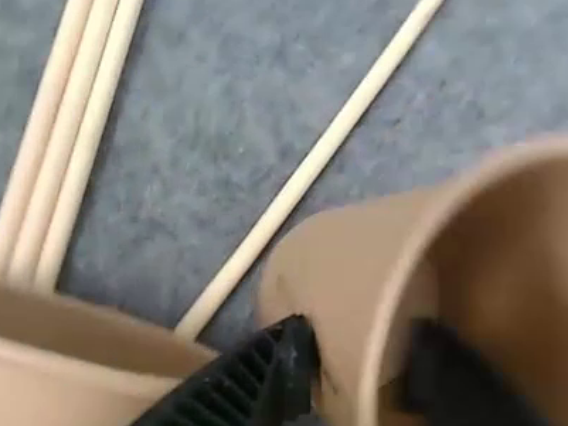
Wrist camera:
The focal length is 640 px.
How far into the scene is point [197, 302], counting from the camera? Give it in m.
0.175 metres
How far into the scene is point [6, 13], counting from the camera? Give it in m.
0.179 metres
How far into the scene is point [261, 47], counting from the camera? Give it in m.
0.191 metres
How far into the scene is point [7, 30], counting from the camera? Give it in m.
0.178 metres
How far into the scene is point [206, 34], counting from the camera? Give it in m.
0.188 metres
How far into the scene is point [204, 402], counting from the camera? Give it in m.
0.106 metres
